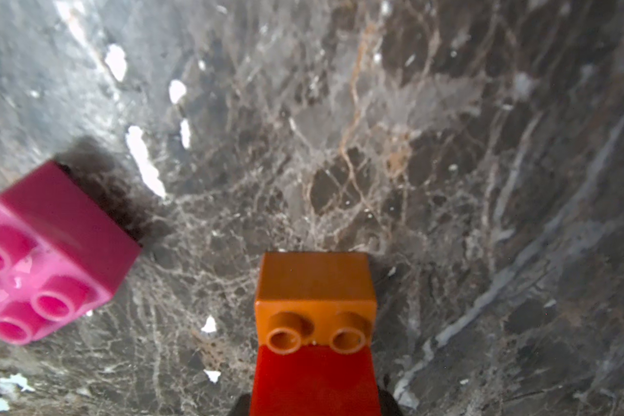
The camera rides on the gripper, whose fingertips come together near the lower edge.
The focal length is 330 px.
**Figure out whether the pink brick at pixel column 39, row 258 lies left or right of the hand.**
left

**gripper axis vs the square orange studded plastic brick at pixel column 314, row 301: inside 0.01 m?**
no

